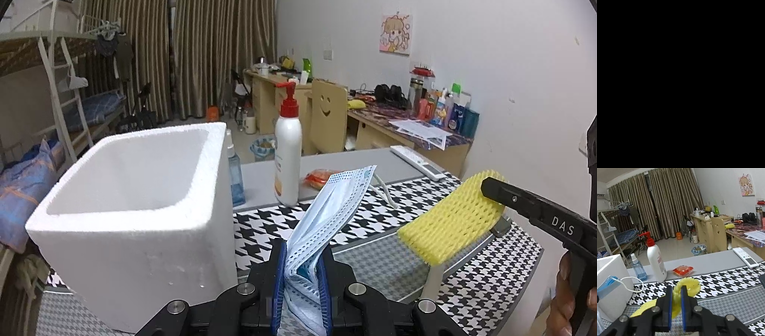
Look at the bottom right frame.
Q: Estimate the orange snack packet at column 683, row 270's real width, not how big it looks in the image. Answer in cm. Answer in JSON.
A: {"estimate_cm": 6.8}
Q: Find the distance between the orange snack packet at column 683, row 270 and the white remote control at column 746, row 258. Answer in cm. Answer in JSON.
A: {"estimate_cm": 27.9}
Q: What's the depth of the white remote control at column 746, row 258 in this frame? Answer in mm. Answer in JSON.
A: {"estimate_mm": 387}
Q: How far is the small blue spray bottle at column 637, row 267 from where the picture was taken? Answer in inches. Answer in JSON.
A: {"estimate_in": 16.5}
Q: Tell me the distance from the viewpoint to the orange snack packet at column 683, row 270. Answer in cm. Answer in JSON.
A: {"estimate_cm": 41.0}
